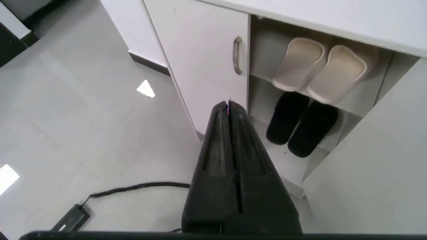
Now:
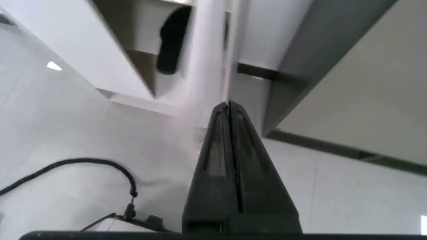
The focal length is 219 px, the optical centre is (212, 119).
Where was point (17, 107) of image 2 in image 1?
[128, 128]
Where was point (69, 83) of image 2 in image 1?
[171, 117]
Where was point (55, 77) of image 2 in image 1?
[161, 110]
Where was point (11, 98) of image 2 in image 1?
[126, 120]
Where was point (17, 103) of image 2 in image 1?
[129, 125]
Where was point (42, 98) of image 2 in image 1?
[148, 125]
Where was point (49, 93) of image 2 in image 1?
[153, 122]
